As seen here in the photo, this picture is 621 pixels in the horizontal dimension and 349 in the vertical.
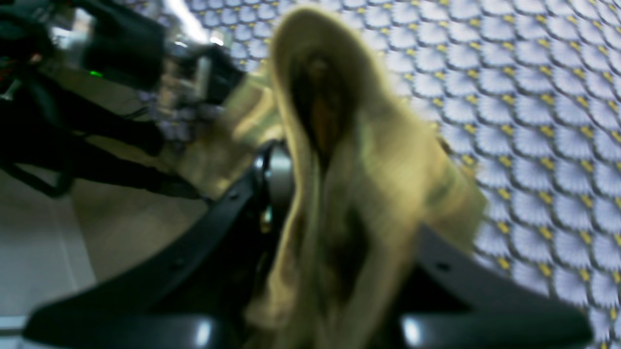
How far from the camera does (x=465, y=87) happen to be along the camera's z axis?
24.0 cm

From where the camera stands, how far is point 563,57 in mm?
222

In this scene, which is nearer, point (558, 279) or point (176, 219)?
point (558, 279)

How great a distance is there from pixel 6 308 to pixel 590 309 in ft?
4.992

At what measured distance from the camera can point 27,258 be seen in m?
1.047

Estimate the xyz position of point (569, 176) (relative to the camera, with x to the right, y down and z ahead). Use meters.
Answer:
(0.203, 0.001, 0.206)

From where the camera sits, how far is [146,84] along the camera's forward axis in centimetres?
20.1

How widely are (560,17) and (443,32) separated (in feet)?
0.310

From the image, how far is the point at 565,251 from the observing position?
19.8cm

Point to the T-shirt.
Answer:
[350, 160]

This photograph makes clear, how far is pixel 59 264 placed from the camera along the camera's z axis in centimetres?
112.6

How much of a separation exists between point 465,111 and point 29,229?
1623 millimetres

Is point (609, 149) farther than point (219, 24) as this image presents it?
No

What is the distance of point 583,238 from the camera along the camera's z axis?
0.196 metres

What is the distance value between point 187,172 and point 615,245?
0.353 meters

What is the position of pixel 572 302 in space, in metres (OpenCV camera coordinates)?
(0.191, 0.093, 0.191)

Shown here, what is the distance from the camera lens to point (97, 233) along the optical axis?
1.262 meters

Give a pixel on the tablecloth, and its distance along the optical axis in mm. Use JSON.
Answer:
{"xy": [533, 121], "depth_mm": 220}
